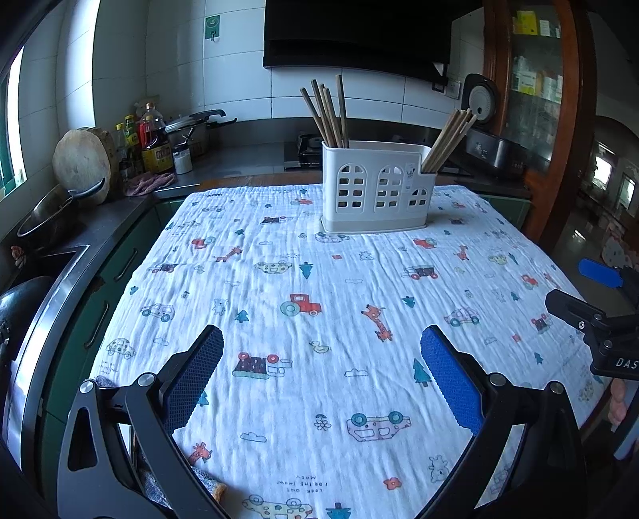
Q: I need to know: is the white utensil holder @ <378, 188> over 60 cm from the camera? Format: JSON
A: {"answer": false}
Q: Where along the depth axis is point <251, 297>, counting from the camera, in cm? Format: JSON
A: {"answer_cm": 29.0}
Q: depth of the patterned cloth @ <320, 319>
[cm] Format: JSON
A: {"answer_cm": 26.5}
Q: If you measured from the camera, how much farther would point <383, 158> be than point <255, 454>, in cm? Format: JSON
A: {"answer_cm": 18.8}
